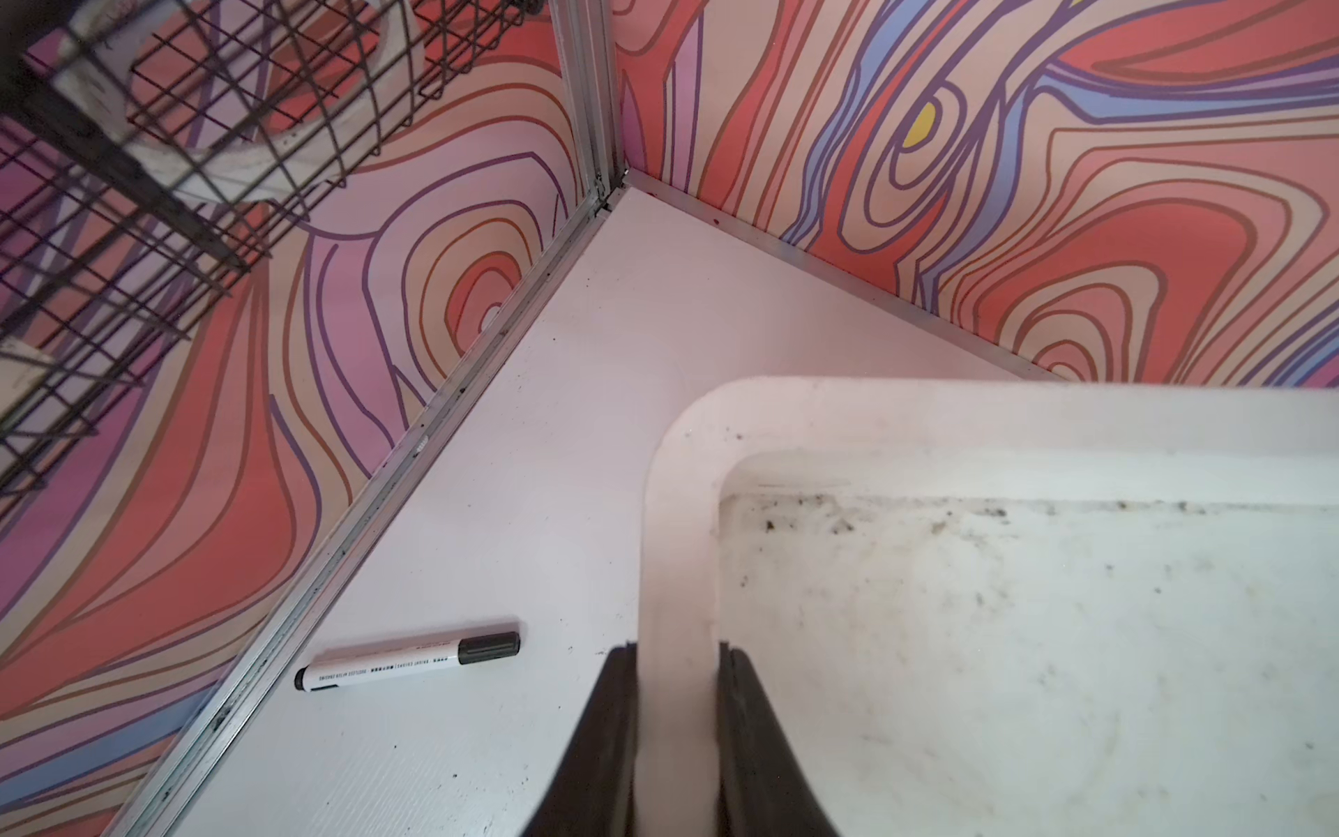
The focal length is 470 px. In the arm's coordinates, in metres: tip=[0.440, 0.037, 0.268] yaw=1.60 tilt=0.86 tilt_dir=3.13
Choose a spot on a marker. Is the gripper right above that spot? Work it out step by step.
Marker: at (439, 655)
Going straight down, the gripper lands at: (654, 634)
Error right in the image ~ -0.144 m
Error up in the image ~ -0.011 m
Image right, in the arm's axes = (cos(yaw), sin(yaw)) = (cos(1.60), sin(1.60)) = (-0.029, 1.000)
Image up, in the arm's axes = (-sin(yaw), cos(yaw)) = (-1.000, -0.029)
Move = error right * image right + error up * image up = -0.144 * (-0.029, 1.000) + (-0.011) * (-1.000, -0.029) = (0.015, -0.144) m
Target = tip + move = (0.440, 0.037) + (0.015, -0.144) = (0.455, -0.107) m
Distance to move = sqrt(0.015**2 + (-0.144)**2) = 0.145 m
Lined up (within 0.02 m)? 0.145 >= 0.02, so no
